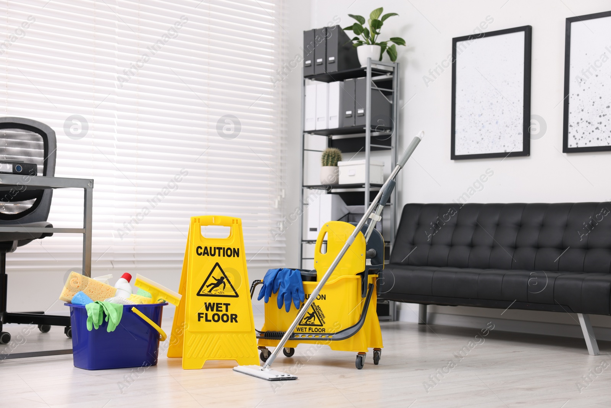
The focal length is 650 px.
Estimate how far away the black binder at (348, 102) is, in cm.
455.9
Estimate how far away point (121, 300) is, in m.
2.61
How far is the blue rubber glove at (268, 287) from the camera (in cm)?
277.5
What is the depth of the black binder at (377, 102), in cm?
450.4
